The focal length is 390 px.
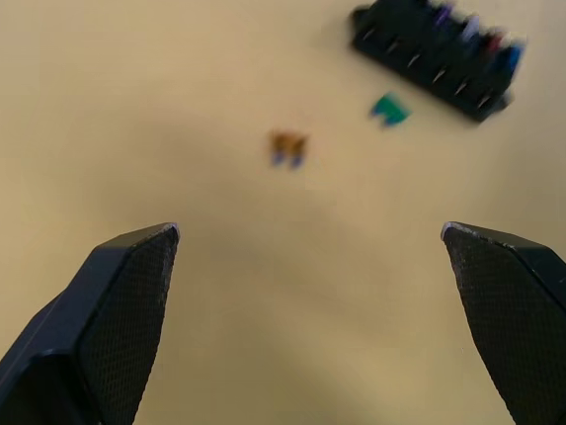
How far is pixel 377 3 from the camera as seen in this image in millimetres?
216

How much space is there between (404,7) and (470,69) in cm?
5.1

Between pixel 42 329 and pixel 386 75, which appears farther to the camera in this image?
pixel 386 75

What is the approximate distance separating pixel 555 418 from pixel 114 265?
7.8 cm

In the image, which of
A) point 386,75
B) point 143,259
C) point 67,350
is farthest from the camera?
point 386,75

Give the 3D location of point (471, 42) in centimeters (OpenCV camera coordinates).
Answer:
(10.5, -9.4, 21.5)

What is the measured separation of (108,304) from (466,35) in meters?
0.23

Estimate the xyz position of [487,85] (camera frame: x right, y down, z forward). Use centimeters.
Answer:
(11.5, -7.1, 21.8)

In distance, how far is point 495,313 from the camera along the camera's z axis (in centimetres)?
8.1

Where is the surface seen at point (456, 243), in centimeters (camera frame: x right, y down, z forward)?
(4.3, 0.8, 9.7)

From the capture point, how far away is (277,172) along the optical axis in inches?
7.39

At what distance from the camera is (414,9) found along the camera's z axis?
217mm

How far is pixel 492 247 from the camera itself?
0.08 m

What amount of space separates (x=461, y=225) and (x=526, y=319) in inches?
1.17

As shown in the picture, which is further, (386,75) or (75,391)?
(386,75)

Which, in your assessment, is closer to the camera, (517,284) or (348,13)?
(517,284)

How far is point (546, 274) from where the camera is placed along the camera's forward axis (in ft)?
0.23

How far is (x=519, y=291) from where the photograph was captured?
7.3 cm

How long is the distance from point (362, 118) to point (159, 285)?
0.16 metres

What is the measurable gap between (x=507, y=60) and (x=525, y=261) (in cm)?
18.8

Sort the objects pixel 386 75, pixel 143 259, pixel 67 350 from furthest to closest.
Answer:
pixel 386 75 → pixel 143 259 → pixel 67 350

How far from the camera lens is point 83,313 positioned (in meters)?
0.06

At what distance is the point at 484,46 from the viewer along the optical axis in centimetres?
21.6
